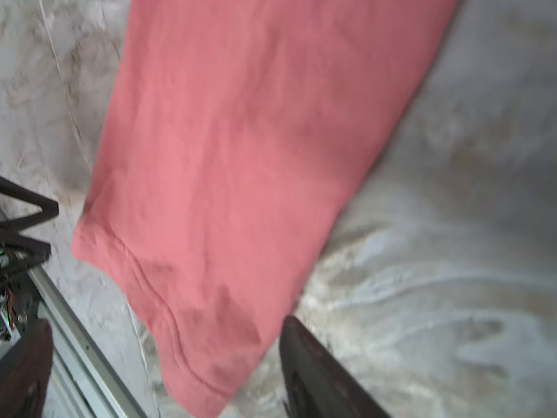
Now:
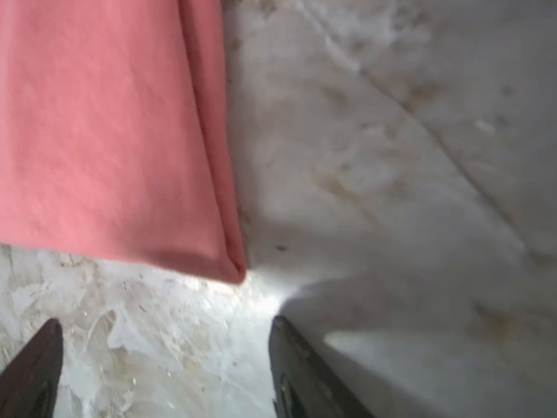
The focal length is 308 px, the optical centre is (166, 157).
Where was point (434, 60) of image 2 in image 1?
out of view
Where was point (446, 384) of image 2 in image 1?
out of view
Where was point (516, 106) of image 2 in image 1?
out of view
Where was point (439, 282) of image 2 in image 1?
out of view
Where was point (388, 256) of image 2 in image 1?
out of view
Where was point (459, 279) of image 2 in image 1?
out of view
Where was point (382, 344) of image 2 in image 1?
out of view
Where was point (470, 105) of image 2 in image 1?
out of view
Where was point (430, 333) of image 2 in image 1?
out of view
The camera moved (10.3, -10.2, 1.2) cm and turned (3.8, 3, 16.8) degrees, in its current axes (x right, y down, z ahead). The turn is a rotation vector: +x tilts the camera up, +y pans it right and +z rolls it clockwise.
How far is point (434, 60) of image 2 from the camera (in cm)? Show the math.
Match in image 1: out of view, so can't triangulate
Estimated depth ≈ 6.4 cm
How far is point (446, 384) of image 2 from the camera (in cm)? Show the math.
Match in image 1: out of view, so can't triangulate
Estimated depth ≈ 7.0 cm
